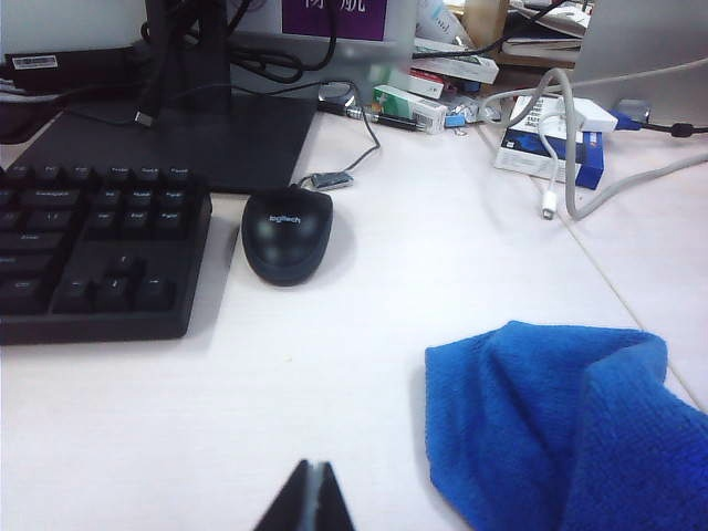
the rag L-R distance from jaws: 9.7 centimeters right
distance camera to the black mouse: 32.2 centimeters
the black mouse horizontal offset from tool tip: 4.1 centimeters left
